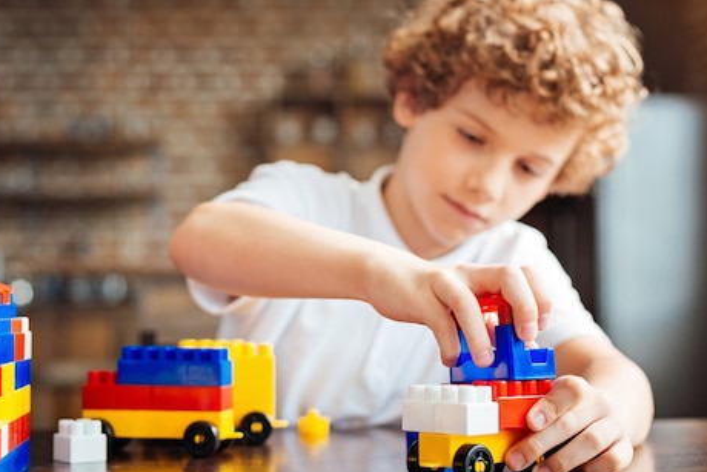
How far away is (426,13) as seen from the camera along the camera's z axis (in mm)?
1683

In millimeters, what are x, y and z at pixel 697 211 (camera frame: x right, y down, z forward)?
(1171, -85, 3781)

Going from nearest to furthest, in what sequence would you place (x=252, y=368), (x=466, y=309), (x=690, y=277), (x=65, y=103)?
(x=466, y=309) → (x=252, y=368) → (x=690, y=277) → (x=65, y=103)

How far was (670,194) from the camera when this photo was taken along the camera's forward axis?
12.3ft

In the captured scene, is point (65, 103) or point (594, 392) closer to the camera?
point (594, 392)

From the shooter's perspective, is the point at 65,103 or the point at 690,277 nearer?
the point at 690,277

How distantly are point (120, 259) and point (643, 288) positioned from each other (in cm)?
302

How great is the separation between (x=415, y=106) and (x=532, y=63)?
0.25 meters

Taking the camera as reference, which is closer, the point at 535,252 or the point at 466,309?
the point at 466,309

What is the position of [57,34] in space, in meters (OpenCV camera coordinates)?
(-1.59, -1.08, 5.80)

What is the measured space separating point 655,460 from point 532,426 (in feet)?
0.55

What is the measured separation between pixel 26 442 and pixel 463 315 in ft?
1.15

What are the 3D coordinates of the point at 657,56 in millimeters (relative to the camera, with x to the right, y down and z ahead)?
(1220, -724, 4437)

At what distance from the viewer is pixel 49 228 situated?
573 centimetres

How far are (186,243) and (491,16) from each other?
0.55 metres

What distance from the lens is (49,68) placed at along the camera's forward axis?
5.78 m

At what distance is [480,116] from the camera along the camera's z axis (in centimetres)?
142

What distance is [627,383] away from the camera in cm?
112

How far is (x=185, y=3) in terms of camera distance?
19.3 ft

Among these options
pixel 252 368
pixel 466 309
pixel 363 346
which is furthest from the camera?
pixel 363 346

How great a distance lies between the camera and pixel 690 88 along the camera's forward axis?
14.2ft

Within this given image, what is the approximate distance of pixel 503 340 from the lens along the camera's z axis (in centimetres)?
83

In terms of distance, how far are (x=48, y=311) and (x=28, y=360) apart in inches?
172
